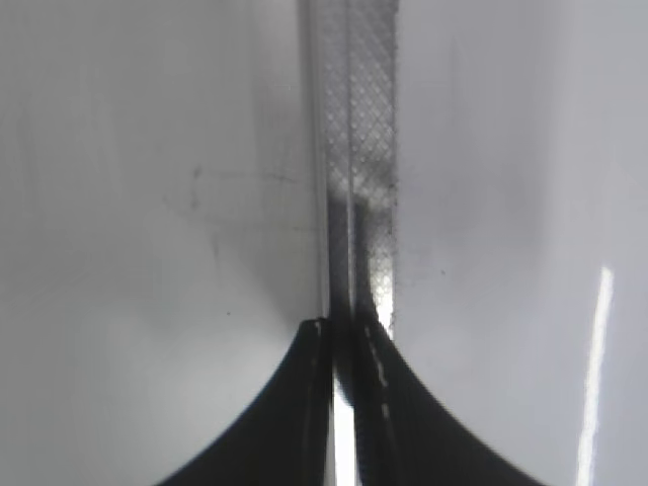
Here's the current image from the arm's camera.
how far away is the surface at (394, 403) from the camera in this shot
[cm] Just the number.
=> 8.2
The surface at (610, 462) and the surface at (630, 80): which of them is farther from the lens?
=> surface at (610, 462)
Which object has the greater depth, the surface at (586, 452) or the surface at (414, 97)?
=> surface at (586, 452)
